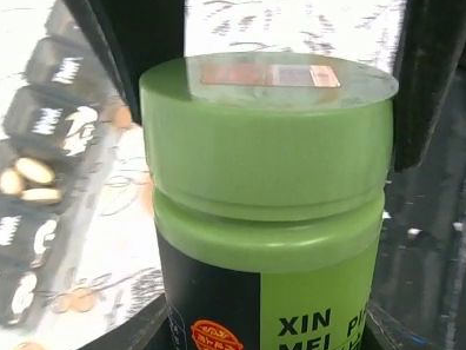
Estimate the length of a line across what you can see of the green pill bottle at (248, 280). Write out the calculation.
Real size ≈ 4.4 cm
Endpoints: (164, 280), (371, 280)
Apparent size = 371 − 164 = 207 px
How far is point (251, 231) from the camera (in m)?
0.08
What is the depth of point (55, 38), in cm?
23.3
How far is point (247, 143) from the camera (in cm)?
7.1
